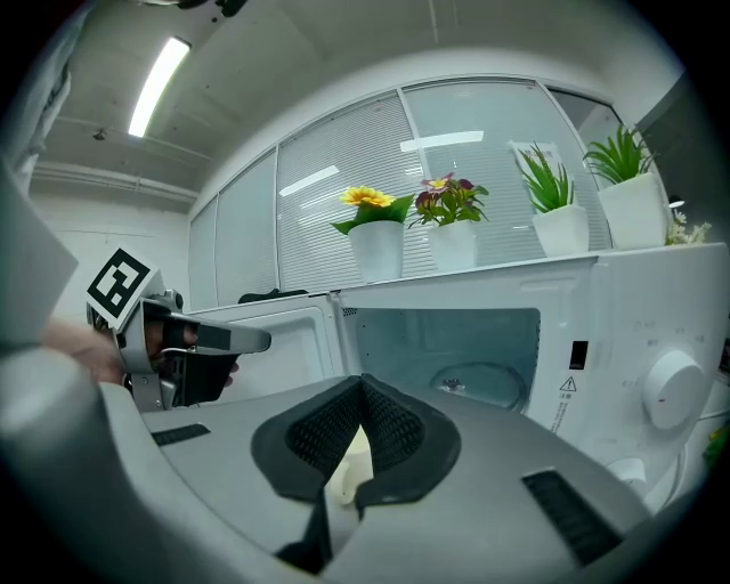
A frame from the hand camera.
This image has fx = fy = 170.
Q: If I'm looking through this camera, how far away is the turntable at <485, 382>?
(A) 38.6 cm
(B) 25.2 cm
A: B
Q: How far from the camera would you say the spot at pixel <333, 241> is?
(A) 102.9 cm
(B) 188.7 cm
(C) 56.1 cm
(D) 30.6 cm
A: A
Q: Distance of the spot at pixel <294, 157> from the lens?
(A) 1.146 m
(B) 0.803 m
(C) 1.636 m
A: A
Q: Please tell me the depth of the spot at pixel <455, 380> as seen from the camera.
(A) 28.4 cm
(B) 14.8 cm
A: A
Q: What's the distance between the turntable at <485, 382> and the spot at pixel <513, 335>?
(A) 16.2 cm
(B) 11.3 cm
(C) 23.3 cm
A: B
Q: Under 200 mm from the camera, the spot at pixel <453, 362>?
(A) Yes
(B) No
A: B
